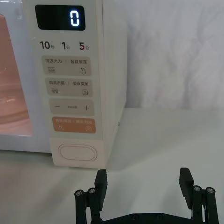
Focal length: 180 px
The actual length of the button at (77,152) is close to 6 cm.
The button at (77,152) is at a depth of 27 cm.
